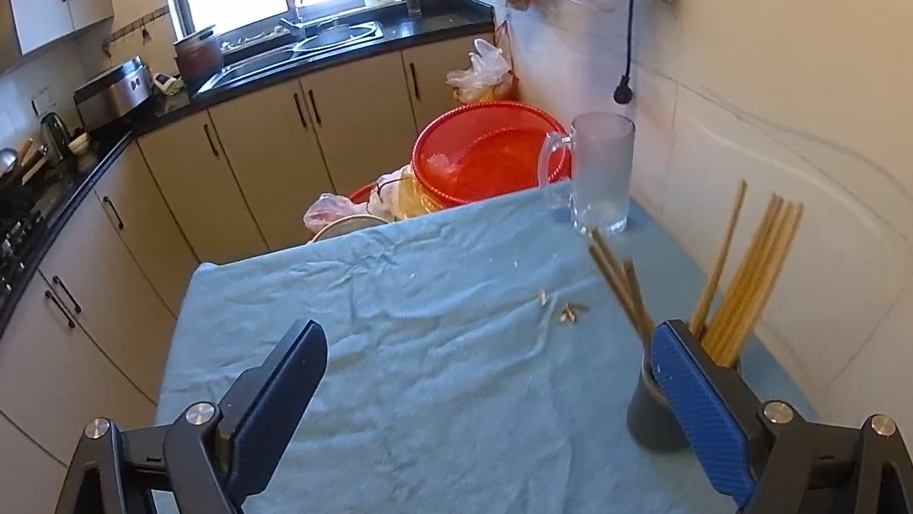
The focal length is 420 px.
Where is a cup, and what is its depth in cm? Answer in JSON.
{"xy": [597, 141], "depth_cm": 47.7}
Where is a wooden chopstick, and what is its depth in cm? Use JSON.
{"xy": [707, 294], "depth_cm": 29.5}
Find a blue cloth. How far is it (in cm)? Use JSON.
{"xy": [460, 480], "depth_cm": 30.9}
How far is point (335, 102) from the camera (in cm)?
137.5
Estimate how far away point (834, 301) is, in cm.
37.5
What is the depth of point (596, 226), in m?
0.553
